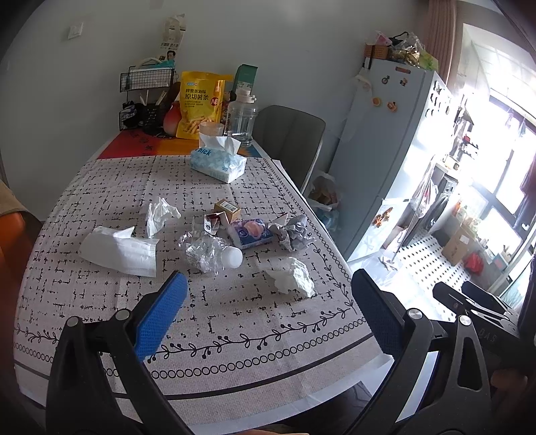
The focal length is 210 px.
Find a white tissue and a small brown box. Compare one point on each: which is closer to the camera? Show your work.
White tissue: pixel (109, 248), depth ≈ 24.9 cm
Small brown box: pixel (231, 210), depth ≈ 40.8 cm
Compare the depths: 24.9 < 40.8
Closer to the camera: white tissue
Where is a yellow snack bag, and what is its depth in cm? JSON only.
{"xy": [201, 89], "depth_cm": 67.4}
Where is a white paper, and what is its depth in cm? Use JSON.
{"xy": [227, 144], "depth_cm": 53.2}
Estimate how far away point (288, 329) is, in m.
0.265
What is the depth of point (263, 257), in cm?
36.6
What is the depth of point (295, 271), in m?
0.293
